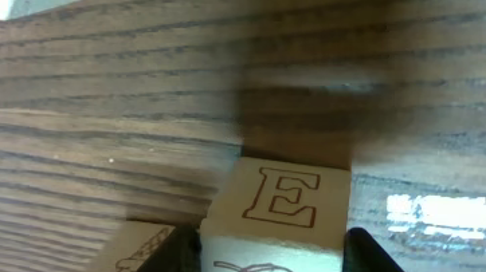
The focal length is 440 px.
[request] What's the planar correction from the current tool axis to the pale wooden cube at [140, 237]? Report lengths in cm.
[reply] Aligning the claw with the pale wooden cube at [140, 237] in the end effector's frame takes 4.2cm left and 2.1cm down.
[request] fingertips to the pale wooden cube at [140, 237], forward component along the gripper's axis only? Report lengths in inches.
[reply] The pale wooden cube at [140, 237] lies ahead of the gripper tips, along the gripper axis, by 1.0in.
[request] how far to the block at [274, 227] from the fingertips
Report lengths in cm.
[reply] Measured from the fingertips, the block at [274, 227] is 0.7cm away.
